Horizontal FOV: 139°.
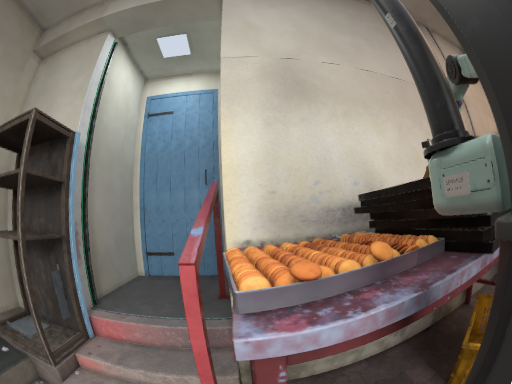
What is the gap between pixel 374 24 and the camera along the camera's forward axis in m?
1.129

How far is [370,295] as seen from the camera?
0.237m

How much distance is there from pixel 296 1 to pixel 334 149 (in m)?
1.184

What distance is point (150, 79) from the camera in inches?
83.72

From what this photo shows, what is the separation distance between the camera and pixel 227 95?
91.4 cm

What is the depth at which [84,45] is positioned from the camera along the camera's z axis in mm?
1053

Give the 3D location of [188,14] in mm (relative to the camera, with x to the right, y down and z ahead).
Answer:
(-524, -1379, 1176)

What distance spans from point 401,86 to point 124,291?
2549 millimetres

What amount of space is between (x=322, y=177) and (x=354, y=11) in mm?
1485

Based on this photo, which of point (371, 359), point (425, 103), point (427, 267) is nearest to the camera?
point (425, 103)

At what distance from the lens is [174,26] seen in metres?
1.420

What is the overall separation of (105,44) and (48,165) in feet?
3.426

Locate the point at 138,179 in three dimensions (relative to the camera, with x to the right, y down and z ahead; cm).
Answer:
(-123.2, -13.1, 198.2)

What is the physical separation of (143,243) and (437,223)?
88.36 inches

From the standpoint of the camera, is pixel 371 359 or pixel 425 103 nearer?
pixel 425 103

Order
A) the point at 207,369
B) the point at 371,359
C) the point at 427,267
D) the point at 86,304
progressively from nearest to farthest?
the point at 427,267 < the point at 207,369 < the point at 371,359 < the point at 86,304

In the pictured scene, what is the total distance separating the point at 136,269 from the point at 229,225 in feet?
5.376

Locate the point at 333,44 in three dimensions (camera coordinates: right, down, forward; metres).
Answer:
(0.482, -0.917, 1.031)

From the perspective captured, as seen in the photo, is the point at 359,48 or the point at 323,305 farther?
the point at 359,48

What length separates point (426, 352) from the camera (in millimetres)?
658

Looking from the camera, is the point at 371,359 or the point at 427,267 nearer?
the point at 427,267

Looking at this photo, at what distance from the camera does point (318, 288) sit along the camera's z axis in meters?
0.258

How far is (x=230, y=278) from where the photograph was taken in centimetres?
29.8
